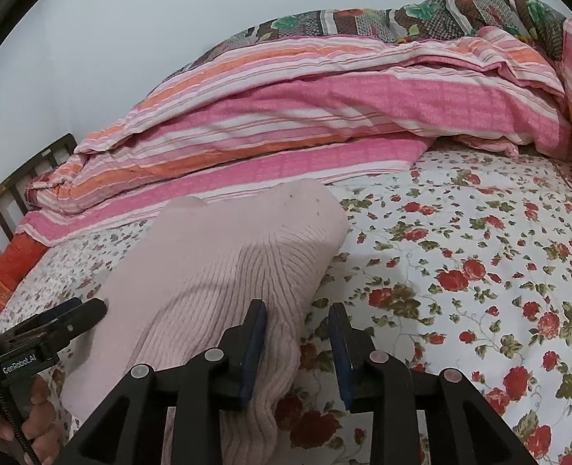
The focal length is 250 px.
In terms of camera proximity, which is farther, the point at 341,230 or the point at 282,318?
the point at 341,230

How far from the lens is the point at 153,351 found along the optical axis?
0.111 m

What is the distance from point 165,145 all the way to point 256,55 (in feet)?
0.741

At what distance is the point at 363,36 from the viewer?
34.1cm

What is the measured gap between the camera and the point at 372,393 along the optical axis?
6.1 cm

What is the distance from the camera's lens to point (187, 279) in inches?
6.27

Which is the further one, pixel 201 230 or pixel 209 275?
pixel 201 230

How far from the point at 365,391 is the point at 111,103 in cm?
110.3

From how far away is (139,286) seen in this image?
0.172 m

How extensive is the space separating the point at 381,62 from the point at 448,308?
331 millimetres

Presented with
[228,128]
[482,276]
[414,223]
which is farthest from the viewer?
[228,128]

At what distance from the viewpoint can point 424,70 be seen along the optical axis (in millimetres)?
261

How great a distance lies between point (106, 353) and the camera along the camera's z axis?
0.388 ft

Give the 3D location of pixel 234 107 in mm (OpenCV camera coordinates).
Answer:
(-80, -192, 344)

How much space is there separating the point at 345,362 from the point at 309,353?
6.8cm

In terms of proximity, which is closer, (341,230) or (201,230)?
(341,230)

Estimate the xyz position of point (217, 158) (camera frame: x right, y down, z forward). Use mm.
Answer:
(-119, -128, 408)

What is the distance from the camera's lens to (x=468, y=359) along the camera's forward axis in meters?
0.094

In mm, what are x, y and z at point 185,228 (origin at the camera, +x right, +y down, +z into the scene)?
(-103, -5, 241)

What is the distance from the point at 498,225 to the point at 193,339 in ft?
0.843

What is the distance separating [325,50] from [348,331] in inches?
15.52

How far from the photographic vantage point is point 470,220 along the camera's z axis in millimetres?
187

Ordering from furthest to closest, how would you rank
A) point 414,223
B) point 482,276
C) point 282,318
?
point 414,223 > point 482,276 > point 282,318
